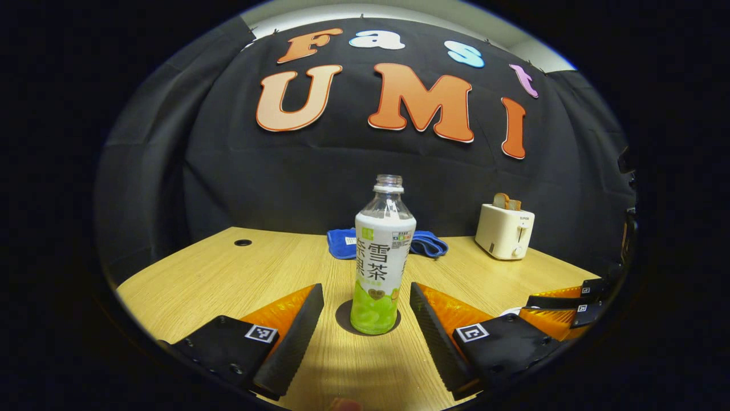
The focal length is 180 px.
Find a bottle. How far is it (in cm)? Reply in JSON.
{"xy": [384, 220], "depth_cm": 14.4}
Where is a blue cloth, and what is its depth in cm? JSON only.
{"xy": [426, 246], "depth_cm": 44.1}
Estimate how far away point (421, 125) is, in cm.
47.9
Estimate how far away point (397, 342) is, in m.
0.156
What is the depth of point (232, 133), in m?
0.480
